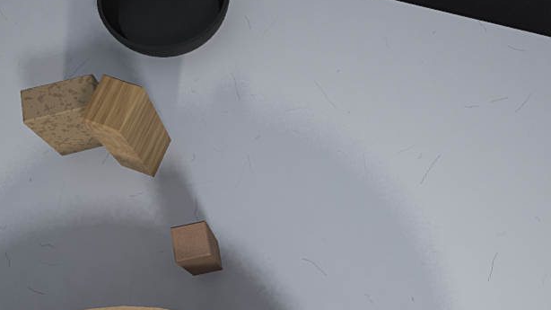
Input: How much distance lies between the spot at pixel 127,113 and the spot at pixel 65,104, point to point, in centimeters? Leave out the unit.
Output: 5
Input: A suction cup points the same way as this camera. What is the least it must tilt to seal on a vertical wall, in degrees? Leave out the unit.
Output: 69
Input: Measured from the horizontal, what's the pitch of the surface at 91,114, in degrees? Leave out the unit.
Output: 0
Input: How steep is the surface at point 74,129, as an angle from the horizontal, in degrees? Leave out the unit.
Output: 90
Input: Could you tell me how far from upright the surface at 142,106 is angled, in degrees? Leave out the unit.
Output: 0
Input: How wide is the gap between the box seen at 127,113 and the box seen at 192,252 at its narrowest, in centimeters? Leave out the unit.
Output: 5
